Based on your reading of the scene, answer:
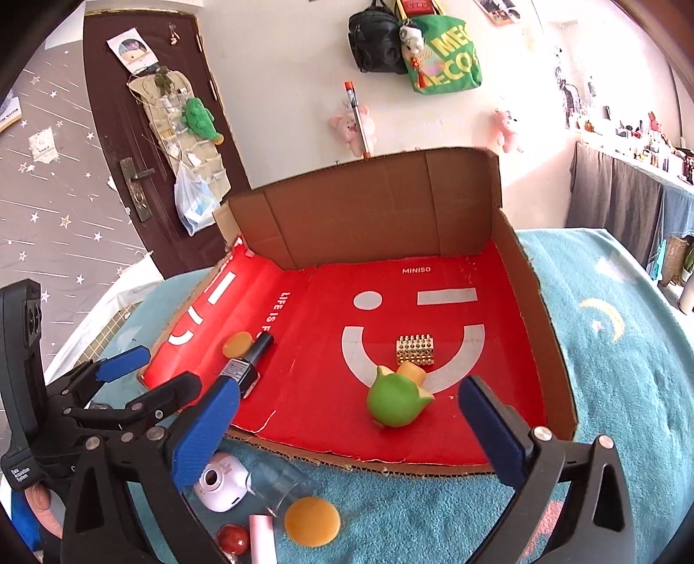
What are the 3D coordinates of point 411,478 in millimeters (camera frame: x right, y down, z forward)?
(44, 120, 149)

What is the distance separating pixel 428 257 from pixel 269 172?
130.9 centimetres

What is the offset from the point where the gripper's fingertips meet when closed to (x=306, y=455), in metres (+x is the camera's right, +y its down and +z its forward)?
(-0.027, 0.058, 0.014)

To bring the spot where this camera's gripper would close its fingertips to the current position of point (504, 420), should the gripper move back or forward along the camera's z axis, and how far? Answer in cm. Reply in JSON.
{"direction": "back", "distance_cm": 5.8}

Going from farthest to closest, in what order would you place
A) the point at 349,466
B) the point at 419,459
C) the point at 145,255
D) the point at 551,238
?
the point at 145,255 → the point at 551,238 → the point at 419,459 → the point at 349,466

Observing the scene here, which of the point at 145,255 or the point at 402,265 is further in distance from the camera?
the point at 145,255

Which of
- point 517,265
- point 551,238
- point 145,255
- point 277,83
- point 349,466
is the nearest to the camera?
point 349,466

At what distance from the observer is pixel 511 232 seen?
0.195m

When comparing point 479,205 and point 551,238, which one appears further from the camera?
point 551,238

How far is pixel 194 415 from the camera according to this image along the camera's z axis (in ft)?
0.247

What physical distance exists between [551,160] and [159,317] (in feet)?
5.535

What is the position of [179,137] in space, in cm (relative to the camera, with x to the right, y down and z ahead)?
(-70.9, -69.2, 79.2)

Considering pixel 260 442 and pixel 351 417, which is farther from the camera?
pixel 351 417

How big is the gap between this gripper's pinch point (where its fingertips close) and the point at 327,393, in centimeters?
10.0

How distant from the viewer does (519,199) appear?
112.5 cm

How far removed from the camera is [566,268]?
9.96 inches

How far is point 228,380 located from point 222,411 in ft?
0.048

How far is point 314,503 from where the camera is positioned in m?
0.136

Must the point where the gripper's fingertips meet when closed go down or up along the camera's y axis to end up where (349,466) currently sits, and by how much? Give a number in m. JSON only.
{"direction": "down", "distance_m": 0.057}

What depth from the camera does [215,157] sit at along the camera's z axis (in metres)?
1.023

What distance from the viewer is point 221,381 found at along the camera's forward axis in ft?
0.323

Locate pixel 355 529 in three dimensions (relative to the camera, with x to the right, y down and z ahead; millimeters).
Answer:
(5, 150, 128)

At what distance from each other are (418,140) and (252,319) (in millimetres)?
1181

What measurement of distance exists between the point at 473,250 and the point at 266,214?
280mm

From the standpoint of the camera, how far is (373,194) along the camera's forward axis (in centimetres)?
29.4

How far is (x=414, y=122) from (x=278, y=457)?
1.328m

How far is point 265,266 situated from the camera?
1.269ft
